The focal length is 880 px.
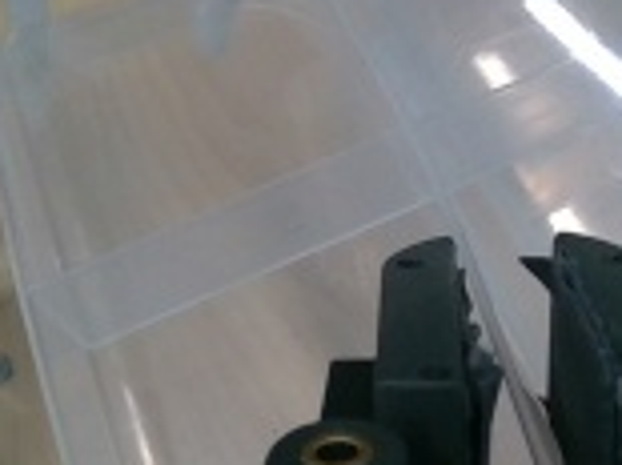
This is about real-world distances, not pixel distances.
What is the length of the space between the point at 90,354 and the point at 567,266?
0.860 feet

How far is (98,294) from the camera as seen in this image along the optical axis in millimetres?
344

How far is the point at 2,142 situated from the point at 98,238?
0.232 ft

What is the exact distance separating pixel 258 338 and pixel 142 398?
45 millimetres

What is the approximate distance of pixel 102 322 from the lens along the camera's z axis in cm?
33.7

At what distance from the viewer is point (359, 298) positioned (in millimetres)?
323

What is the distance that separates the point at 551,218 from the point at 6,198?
0.219 meters

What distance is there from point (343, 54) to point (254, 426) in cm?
16.9

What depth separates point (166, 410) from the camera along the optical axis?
313 millimetres

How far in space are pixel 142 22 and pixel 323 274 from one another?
0.531ft

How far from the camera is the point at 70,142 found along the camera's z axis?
386mm

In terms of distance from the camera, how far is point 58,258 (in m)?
0.355

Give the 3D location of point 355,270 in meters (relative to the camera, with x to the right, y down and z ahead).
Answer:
(0.018, 0.014, 0.330)

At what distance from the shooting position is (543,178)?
0.332 meters

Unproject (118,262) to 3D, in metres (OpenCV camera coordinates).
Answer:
(-0.072, 0.012, 0.349)

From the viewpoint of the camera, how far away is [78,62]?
0.409 metres

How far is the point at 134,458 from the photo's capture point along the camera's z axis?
0.307 metres

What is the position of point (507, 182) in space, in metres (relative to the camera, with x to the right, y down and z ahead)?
(0.077, -0.020, 0.334)
